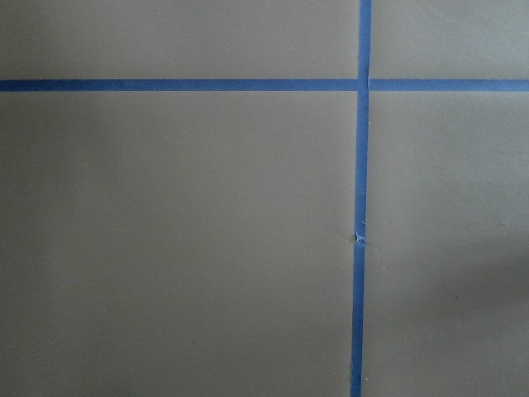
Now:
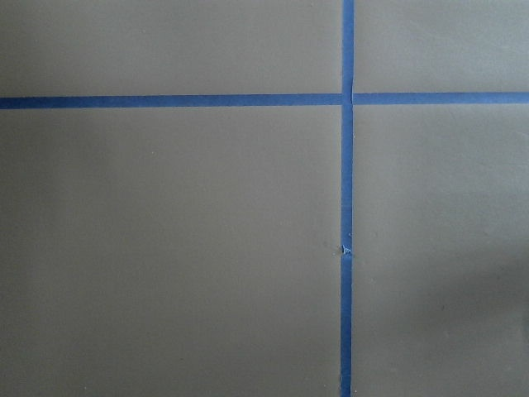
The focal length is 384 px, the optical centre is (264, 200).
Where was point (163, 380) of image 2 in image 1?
[174, 364]
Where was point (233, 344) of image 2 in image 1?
[244, 330]
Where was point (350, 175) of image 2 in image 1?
[364, 162]
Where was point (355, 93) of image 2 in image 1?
[370, 79]
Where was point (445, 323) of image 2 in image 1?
[458, 314]
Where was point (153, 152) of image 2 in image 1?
[167, 136]
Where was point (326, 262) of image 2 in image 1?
[338, 250]
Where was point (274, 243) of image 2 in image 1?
[287, 230]
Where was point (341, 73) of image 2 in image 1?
[358, 58]
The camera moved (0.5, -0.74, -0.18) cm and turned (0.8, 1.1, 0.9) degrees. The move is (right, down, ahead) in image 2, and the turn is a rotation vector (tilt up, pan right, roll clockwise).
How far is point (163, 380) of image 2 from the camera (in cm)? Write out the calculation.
In image 1: (174, 364)
Lens distortion: small
Without the rotation = (174, 364) rotated by (-0.8, -1.1, -0.9) degrees = (168, 373)
Disparity in y = 373 − 380 = -7 px, too small to triangulate
Estimated depth ≈ 35.1 cm
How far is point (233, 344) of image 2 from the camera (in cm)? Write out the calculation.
In image 1: (244, 330)
Lens distortion: small
Without the rotation = (244, 330) rotated by (-0.8, -1.1, -0.9) degrees = (239, 337)
Disparity in y = 337 − 344 = -7 px, too small to triangulate
Estimated depth ≈ 34.9 cm
